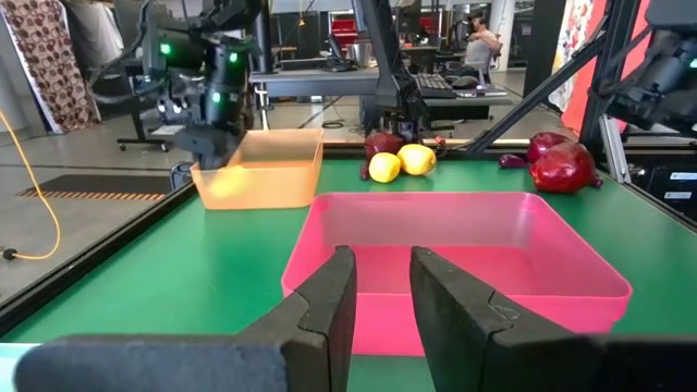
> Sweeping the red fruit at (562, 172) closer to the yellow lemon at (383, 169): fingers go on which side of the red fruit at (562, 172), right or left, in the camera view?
right
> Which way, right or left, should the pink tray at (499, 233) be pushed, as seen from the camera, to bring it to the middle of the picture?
left
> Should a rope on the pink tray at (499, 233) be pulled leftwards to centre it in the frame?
yes
